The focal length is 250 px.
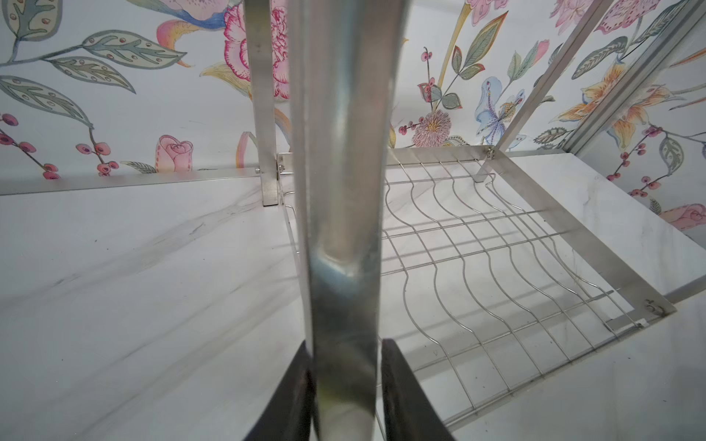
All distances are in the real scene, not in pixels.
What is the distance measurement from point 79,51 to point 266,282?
0.300 metres

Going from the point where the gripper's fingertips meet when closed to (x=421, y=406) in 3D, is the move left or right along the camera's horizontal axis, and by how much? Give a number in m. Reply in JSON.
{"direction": "right", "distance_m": 0.019}

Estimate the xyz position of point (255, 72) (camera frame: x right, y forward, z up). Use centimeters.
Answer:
(-7.8, 20.4, 10.9)

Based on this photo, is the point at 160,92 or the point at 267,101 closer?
the point at 267,101

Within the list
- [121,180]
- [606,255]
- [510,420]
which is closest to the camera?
[510,420]

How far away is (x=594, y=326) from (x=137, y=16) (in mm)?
618

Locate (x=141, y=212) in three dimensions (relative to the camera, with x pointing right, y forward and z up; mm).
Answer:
(-249, 296, 1)

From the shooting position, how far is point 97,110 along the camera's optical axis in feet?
0.977

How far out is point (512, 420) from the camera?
0.226m

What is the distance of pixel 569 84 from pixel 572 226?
1.299 feet

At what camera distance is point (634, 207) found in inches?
20.20

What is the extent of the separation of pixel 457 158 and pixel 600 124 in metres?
0.495

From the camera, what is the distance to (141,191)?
31.6 centimetres

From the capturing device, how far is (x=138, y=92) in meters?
0.300

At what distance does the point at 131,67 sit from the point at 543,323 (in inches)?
21.92

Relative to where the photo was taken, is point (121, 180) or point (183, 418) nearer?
point (183, 418)

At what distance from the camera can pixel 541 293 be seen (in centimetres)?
32.3

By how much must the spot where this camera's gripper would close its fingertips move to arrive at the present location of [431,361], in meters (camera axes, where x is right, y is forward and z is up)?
(0.082, 0.151, -0.086)

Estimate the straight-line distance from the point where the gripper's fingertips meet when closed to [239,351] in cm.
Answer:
17.5

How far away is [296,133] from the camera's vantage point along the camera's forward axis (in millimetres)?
61

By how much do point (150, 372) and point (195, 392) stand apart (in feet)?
0.132

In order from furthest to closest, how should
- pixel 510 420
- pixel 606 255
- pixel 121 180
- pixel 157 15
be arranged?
1. pixel 121 180
2. pixel 606 255
3. pixel 157 15
4. pixel 510 420

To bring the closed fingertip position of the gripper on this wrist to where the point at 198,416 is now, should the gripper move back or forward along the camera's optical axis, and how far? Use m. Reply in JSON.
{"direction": "forward", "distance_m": 0.096}

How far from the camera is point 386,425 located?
70mm

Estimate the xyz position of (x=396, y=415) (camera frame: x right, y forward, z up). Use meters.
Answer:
(0.012, 0.066, -0.050)

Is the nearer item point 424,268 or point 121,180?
point 424,268

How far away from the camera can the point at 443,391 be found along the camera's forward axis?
0.231 metres
